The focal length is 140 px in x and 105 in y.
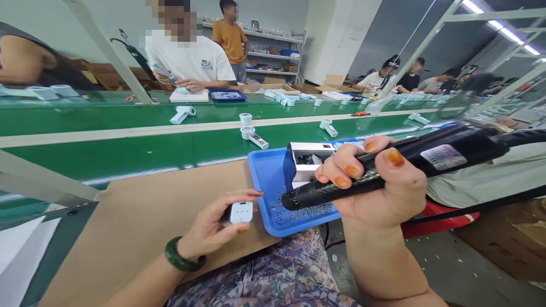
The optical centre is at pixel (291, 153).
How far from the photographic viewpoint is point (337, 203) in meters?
0.159

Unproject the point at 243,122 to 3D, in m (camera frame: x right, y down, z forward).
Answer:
(-0.240, -0.206, 0.674)

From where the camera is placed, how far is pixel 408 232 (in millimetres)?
1016

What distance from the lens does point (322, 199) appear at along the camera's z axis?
149 millimetres

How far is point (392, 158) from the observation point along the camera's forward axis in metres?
0.093

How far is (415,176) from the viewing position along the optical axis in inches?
3.44

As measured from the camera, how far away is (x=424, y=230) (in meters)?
1.037

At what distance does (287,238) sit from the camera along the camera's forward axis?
420 millimetres

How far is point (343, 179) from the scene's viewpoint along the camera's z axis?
0.398ft

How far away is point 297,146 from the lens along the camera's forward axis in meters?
0.351

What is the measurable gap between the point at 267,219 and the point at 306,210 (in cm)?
10.8

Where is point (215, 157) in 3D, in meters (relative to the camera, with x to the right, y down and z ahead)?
(-0.785, 0.053, 1.393)

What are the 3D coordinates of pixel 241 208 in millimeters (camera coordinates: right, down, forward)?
(-75, 110, 203)
